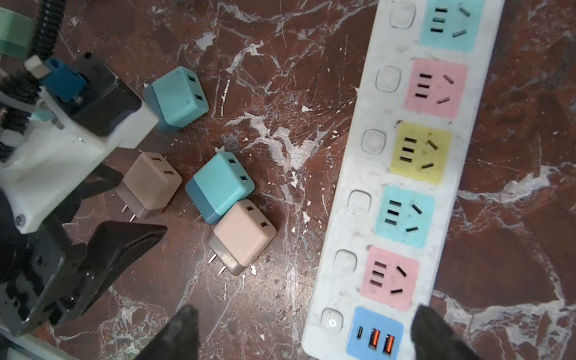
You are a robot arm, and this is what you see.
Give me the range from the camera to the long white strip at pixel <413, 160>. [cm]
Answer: 19.6
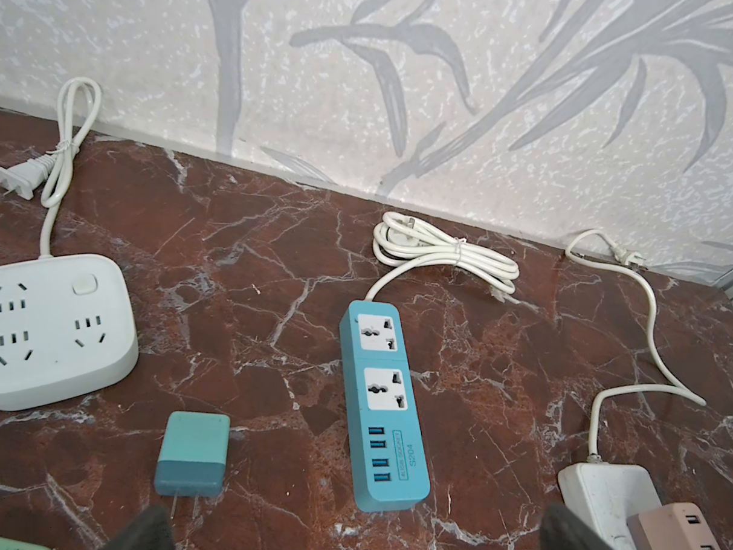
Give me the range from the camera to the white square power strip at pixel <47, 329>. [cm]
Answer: 27.0
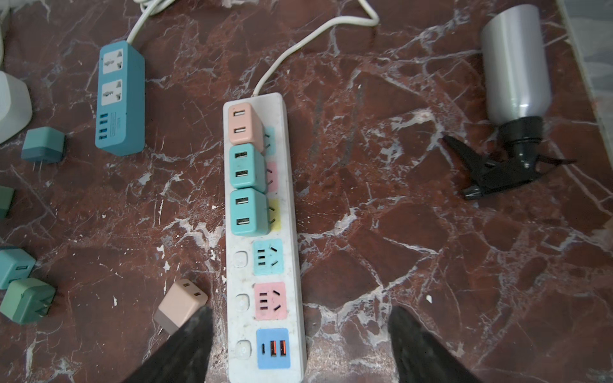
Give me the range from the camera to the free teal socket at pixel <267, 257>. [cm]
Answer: 23.6
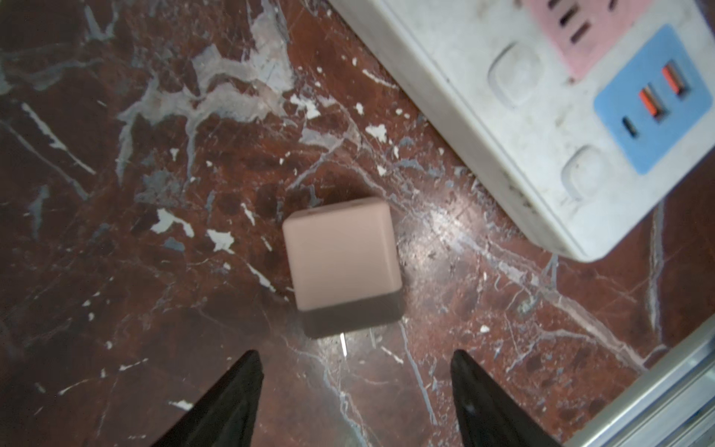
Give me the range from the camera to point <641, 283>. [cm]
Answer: 13.6
